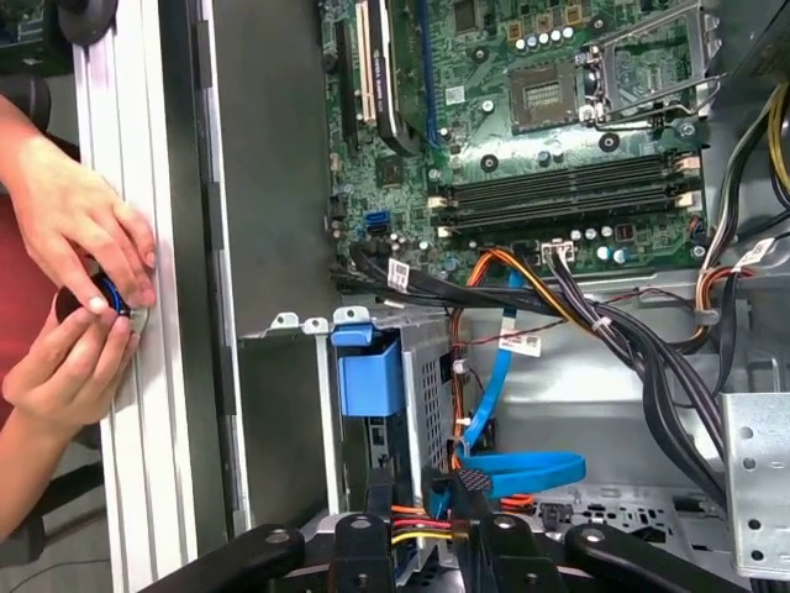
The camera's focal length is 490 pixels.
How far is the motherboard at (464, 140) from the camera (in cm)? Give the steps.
True size ~ 25.0 cm
Opposite edges: (330, 142), (705, 137)
Size in pixels = sqrt((705 - 330)**2 + (142 - 137)**2) = 375 px
Depth = focal length * true size / size in pixels = 490 * 25.0 / 375 = 32.7 cm
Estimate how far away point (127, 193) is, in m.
0.476
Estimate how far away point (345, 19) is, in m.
0.364
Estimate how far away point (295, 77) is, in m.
0.330
